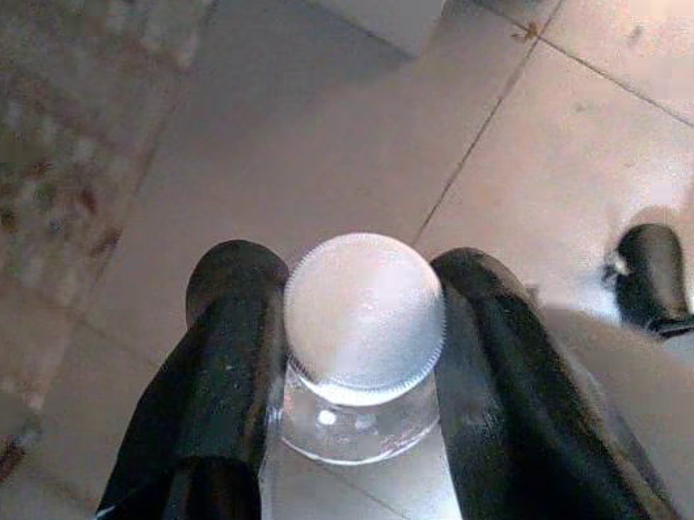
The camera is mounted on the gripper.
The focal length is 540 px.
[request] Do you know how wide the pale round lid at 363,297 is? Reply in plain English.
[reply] The span of the pale round lid at 363,297 from edge to edge is 2.6 cm.
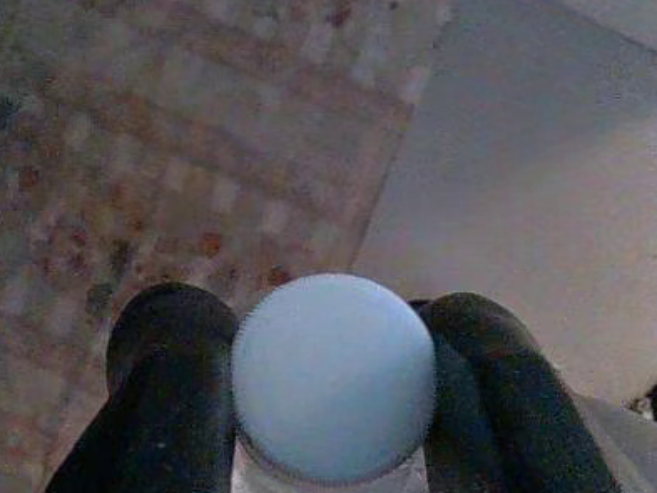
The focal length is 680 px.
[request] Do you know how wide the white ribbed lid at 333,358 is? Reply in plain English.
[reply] The span of the white ribbed lid at 333,358 from edge to edge is 2.5 cm.
